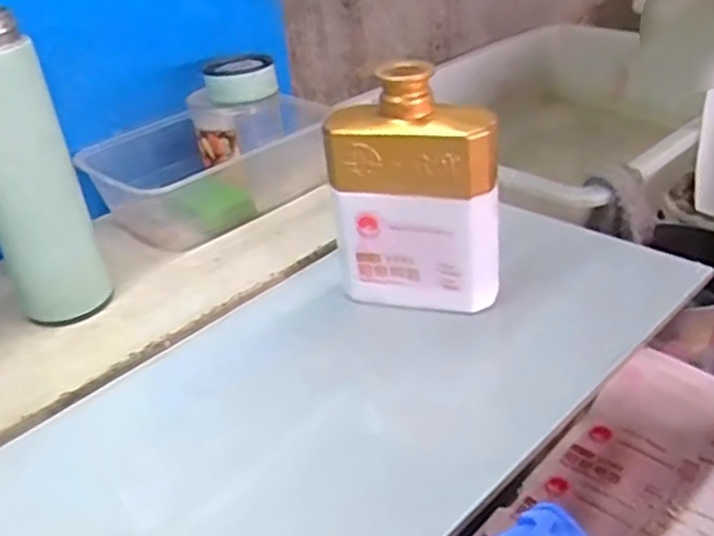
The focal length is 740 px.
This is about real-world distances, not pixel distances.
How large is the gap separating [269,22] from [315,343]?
380 millimetres

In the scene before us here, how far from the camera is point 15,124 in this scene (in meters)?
0.485

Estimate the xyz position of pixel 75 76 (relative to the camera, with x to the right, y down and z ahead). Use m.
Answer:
(-0.240, -0.163, 0.633)

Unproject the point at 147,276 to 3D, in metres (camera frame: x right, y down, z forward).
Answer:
(-0.166, 0.007, 0.587)

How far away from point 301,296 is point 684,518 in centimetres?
30.7

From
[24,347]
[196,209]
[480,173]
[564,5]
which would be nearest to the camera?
[480,173]

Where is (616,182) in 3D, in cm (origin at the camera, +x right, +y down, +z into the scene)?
(22.3, -7.3, 63.1)

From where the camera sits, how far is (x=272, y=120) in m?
0.691

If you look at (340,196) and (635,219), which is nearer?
(340,196)

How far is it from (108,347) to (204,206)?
0.167 meters

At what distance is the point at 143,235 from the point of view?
25.39 inches

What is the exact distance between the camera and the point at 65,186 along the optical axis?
1.699ft

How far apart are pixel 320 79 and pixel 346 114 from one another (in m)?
0.387

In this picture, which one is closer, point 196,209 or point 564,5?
point 196,209

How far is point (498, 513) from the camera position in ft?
1.686

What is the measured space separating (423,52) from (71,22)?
49.1 cm

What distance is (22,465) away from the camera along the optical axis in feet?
1.447

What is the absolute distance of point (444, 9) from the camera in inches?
38.93

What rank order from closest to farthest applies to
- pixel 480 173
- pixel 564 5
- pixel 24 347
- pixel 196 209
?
pixel 480 173 → pixel 24 347 → pixel 196 209 → pixel 564 5

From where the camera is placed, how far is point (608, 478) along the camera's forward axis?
1.747 ft

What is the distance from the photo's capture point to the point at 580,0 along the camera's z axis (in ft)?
3.886

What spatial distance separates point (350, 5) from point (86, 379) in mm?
548

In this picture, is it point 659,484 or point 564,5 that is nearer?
point 659,484
